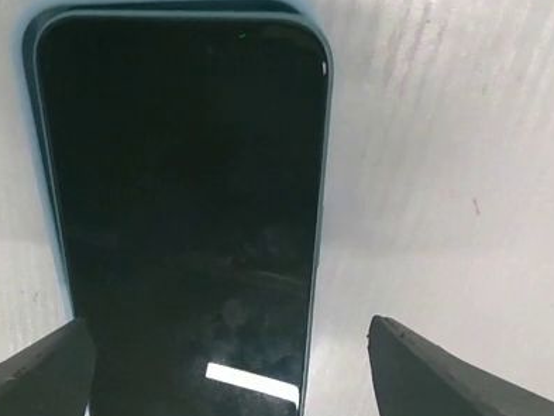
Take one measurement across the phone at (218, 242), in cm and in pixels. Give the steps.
True size ~ 7.2 cm
Edge pixels: (60, 239), (317, 244)
Apparent size = sqrt((317 - 60)**2 + (244 - 239)**2) = 257 px
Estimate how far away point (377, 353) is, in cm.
14.2
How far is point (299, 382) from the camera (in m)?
0.18
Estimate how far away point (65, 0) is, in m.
0.14
